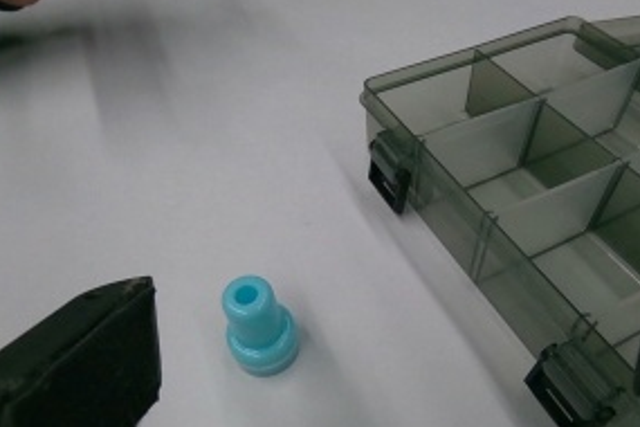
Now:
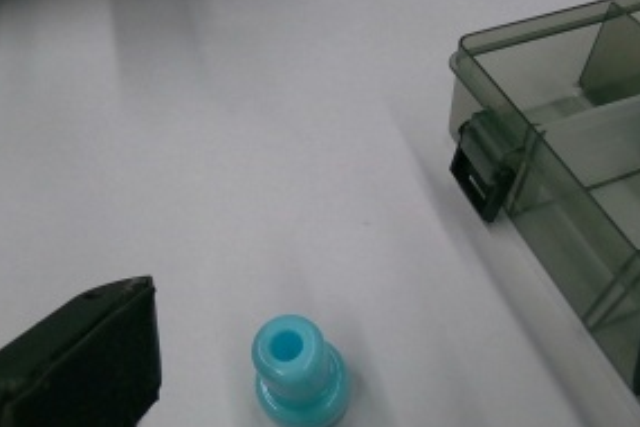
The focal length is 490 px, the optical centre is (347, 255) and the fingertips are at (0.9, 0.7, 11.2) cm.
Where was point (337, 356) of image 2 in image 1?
[288, 313]
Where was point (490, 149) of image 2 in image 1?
[390, 157]
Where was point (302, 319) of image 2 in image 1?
[257, 278]
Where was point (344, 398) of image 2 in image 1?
[294, 342]
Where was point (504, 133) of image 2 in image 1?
[398, 145]
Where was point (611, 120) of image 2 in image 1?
[476, 131]
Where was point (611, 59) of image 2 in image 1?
[485, 91]
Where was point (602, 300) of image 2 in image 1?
[476, 256]
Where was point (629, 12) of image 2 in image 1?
[489, 57]
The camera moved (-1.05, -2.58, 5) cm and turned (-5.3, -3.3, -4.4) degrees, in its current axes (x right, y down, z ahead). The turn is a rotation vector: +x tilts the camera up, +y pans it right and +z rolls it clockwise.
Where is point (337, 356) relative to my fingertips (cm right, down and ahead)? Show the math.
In image 1: (288, 313)
Lens distortion: small
Corrected for the turn = (288, 313) rotated by (5.3, 3.3, 4.4) degrees = (314, 264)
Parallax in y = 264 - 356 = -92 px
Pixels from centre = 264 - 255 = 9 px
Depth = (focal length × move down - pixels from centre × move ahead) / parallax = (490 × (-2.58) - 9 × 5) / (-92) = (-1264.2 - 45) / (-92) = -1309.2 / (-92) = 14.2 cm
Right of the camera = (x - centre x) × depth / focal length = (337 - 347) × 14.2 / 490 = -0.3 cm
Down from the camera = (y - centre y) × depth / focal length = (356 - 255) × 14.2 / 490 = 2.9 cm
Offset = (right, down, depth) - fingertips = (-0.3, 2.9, 14.2) - (0.9, 0.7, 11.2) = (-1.2, 2.2, 3.0) cm
Would the fingertips close on that exact spot? no
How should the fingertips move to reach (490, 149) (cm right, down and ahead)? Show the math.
In image 1: (390, 157)
Lens distortion: small
Corrected for the turn = (390, 157) rotated by (5.3, 3.3, 4.4) degrees = (429, 113)
Parallax in x = 429 - 490 = -61 px
Pixels from centre = 429 - 347 = 82 px
Depth = (focal length × move right - pixels from centre × move ahead) / parallax = (490 × (-1.05) - 82 × 5) / (-61) = (-514.5 - 410) / (-61) = -924.5 / (-61) = 15.2 cm
Right of the camera = (x - centre x) × depth / focal length = (490 - 347) × 15.2 / 490 = 4.4 cm
Down from the camera = (y - centre y) × depth / focal length = (149 - 255) × 15.2 / 490 = -3.3 cm
Offset = (right, down, depth) - fingertips = (4.4, -3.3, 15.2) - (0.9, 0.7, 11.2) = (3.5, -4.0, 4.0) cm
Would the fingertips close on that exact spot? no
